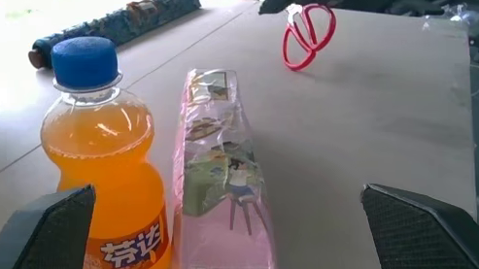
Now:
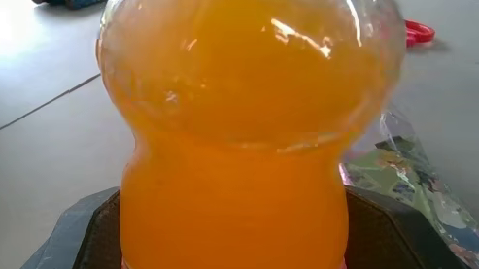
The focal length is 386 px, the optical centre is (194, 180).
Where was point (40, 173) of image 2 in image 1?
[39, 185]
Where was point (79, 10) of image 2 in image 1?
hidden
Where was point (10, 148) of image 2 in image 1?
[21, 172]
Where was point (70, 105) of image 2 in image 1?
hidden
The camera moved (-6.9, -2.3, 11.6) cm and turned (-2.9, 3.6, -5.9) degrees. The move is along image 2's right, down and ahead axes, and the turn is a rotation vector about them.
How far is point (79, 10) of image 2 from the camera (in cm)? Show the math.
Match in image 1: hidden, so can't triangulate
Estimated depth ≈ 39.1 cm
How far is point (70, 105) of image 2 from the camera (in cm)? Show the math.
Match in image 1: hidden, so can't triangulate
Estimated depth ≈ 25.3 cm
